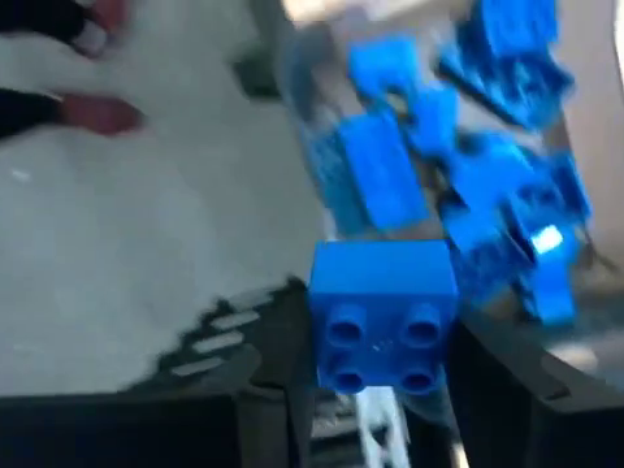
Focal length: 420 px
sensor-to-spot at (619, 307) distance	221mm
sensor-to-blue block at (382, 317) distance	88mm
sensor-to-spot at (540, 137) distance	225mm
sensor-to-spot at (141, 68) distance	1096mm
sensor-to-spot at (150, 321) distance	1307mm
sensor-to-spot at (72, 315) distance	1352mm
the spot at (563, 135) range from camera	223mm
